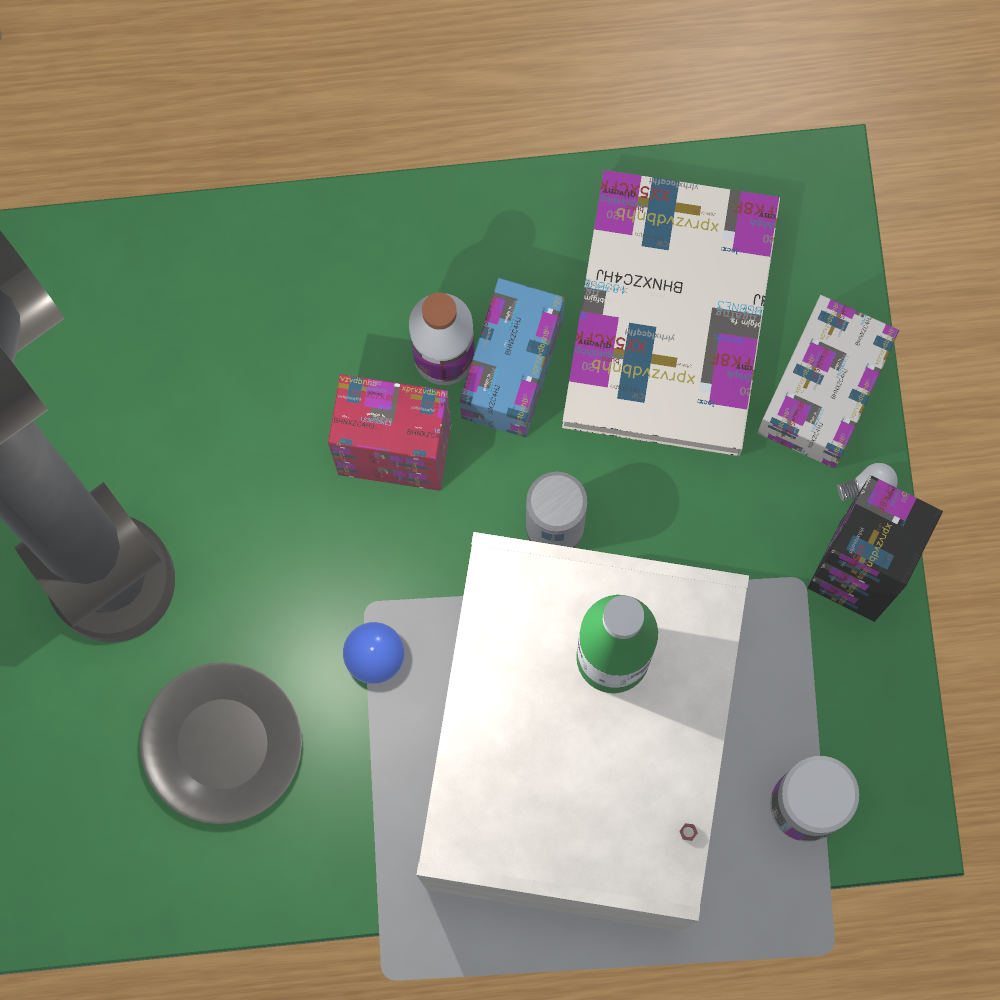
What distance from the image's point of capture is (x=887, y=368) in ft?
8.42

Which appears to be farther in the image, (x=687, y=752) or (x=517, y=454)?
(x=517, y=454)

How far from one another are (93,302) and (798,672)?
0.74 m

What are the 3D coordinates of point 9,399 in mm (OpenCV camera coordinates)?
(-334, -68, 1886)

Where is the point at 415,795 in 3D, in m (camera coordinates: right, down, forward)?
(-0.076, 0.266, 2.495)

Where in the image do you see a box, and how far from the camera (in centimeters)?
(828, 381), 250.1 centimeters

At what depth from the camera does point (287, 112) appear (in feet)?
11.24

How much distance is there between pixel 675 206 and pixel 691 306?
96mm

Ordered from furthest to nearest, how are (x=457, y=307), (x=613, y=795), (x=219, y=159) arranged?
(x=219, y=159)
(x=457, y=307)
(x=613, y=795)

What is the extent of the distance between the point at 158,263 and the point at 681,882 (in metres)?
0.79

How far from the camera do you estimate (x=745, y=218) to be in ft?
8.41

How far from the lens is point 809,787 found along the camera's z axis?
2372 mm

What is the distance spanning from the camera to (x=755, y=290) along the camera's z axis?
255.0 centimetres

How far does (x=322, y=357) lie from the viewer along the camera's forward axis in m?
2.57

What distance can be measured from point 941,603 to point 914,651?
31.65 inches

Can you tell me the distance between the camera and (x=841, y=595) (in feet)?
8.14

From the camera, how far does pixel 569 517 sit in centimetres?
240.5

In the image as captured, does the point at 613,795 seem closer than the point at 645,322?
Yes
